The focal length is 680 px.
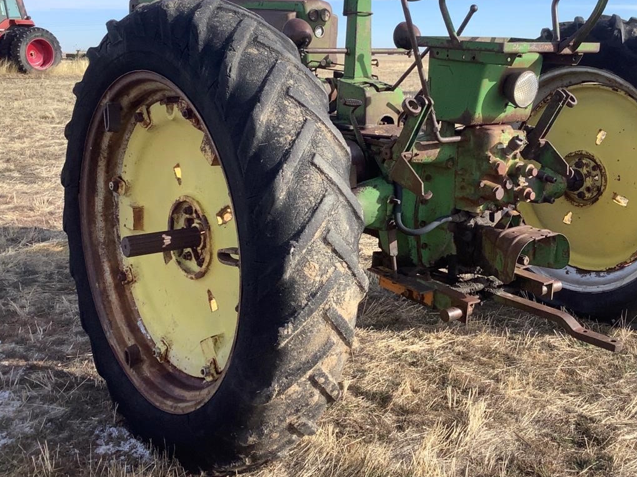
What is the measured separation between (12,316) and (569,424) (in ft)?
9.22

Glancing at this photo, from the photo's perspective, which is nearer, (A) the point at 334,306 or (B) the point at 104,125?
(A) the point at 334,306

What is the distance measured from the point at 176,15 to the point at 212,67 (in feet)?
0.97

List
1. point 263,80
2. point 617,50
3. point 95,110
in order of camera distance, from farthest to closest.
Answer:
point 617,50, point 95,110, point 263,80

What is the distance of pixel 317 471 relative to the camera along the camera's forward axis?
2.33 metres

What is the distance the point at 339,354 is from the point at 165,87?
3.57ft

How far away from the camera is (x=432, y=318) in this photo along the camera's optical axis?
12.0 feet

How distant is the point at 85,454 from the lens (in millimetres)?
2493

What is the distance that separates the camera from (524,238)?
8.95 ft

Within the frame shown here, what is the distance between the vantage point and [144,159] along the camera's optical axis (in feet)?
8.55

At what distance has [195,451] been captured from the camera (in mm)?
2147

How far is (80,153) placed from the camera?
2643 millimetres

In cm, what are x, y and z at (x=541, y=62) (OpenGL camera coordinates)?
(91, 72, -270)

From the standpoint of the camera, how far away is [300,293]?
1780 mm

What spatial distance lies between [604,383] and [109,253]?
7.09 feet

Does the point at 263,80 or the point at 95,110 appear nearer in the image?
the point at 263,80

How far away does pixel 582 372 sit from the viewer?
3.02m

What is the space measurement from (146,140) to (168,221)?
1.08ft

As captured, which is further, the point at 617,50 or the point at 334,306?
the point at 617,50

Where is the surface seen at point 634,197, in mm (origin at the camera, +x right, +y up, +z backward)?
(1599, 206, -3340)

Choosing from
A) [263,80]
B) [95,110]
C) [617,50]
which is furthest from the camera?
[617,50]

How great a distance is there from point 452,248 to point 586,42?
1.25 meters

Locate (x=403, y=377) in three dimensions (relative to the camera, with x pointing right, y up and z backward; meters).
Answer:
(0.37, -0.60, -2.97)
